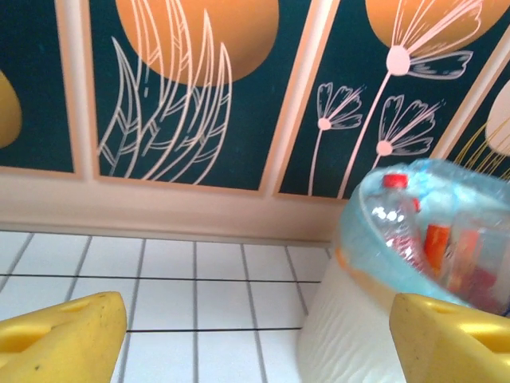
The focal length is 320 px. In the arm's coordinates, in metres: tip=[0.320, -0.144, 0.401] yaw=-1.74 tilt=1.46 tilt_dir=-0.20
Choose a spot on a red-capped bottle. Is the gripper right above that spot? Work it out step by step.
Red-capped bottle: pixel (394, 219)
Where the gripper would land: below the picture
Gap right in the picture ≈ 0.190 m
Gap up in the picture ≈ 0.227 m
Picture right, in the arm's axes = (cos(yaw), sin(yaw)) = (cos(-1.74), sin(-1.74)) = (-0.168, -0.986)
Picture up, in the arm's axes = (-sin(yaw), cos(yaw)) = (0.986, -0.168)
Move = gap right × picture right + gap up × picture up = 0.190 × (-0.168, -0.986) + 0.227 × (0.986, -0.168) = (0.192, -0.225) m
Goal = tip + move = (0.320, -0.144) + (0.192, -0.225) = (0.512, -0.369) m
Distance to move = √(0.192² + (-0.225)²) = 0.296 m
Lined up (within 0.02 m)? 0.296 ≥ 0.02, so no
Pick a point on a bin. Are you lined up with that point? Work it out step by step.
Bin: pixel (351, 320)
Where the gripper would land: below the picture
Gap right in the picture ≈ 0.152 m
Gap up in the picture ≈ 0.149 m
Picture right, in the arm's axes = (cos(yaw), sin(yaw)) = (cos(-1.74), sin(-1.74)) = (-0.168, -0.986)
Picture up, in the arm's axes = (-sin(yaw), cos(yaw)) = (0.986, -0.168)
Move = gap right × picture right + gap up × picture up = 0.152 × (-0.168, -0.986) + 0.149 × (0.986, -0.168) = (0.121, -0.175) m
Goal = tip + move = (0.320, -0.144) + (0.121, -0.175) = (0.441, -0.319) m
Distance to move = √(0.121² + (-0.175)²) = 0.213 m
Lined up (within 0.02 m)? 0.213 ≥ 0.02, so no
